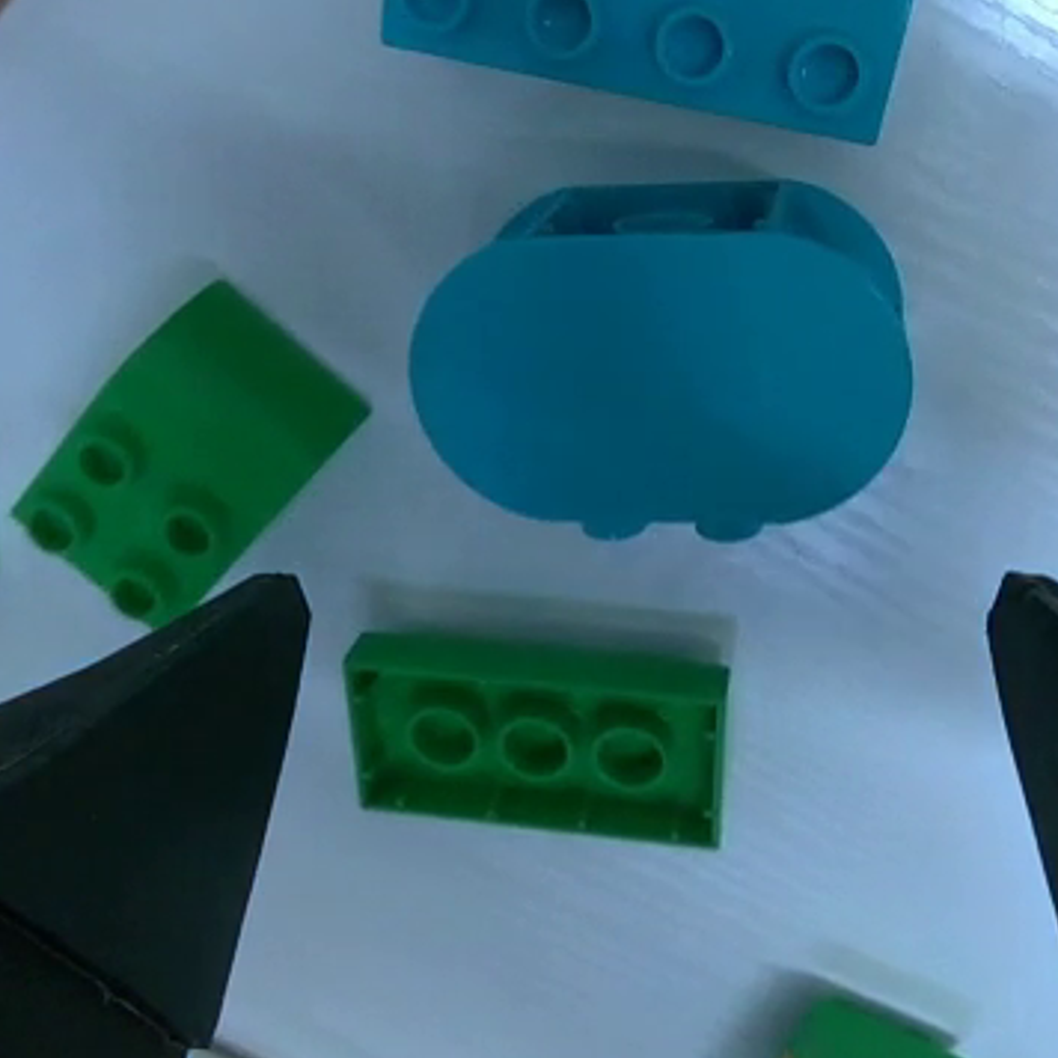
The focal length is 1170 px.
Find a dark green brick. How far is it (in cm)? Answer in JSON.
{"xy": [476, 729], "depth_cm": 19.4}
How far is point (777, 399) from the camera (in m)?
0.142
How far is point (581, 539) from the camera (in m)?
0.190
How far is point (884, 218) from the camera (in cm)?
16.2
